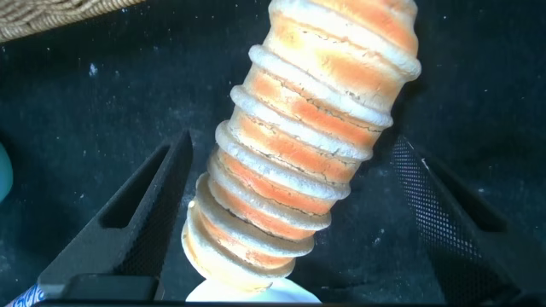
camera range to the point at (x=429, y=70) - 12.0 cm
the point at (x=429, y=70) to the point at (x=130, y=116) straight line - 15.6 cm
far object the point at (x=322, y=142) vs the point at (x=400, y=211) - The point at (x=400, y=211)
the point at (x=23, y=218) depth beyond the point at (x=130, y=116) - 3.8 cm
